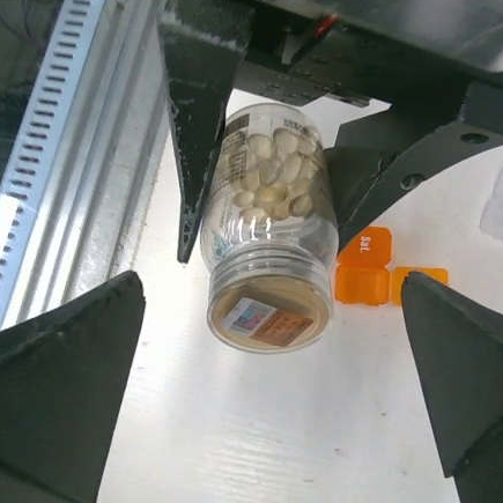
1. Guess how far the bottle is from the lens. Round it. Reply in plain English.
The depth of the bottle is 15cm.
